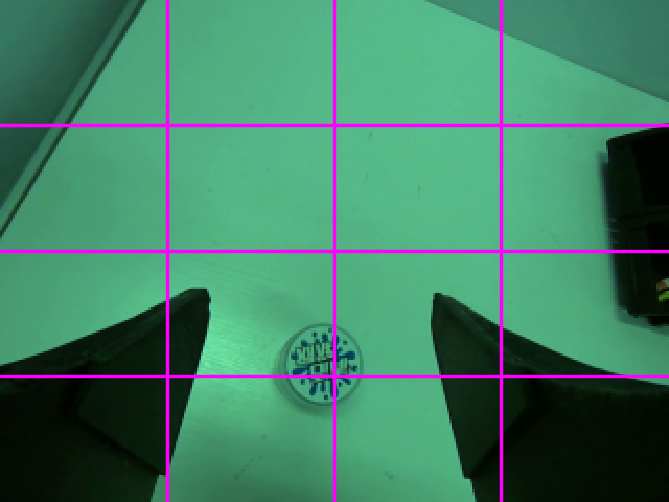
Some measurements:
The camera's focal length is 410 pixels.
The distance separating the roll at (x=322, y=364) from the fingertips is 179 millimeters.
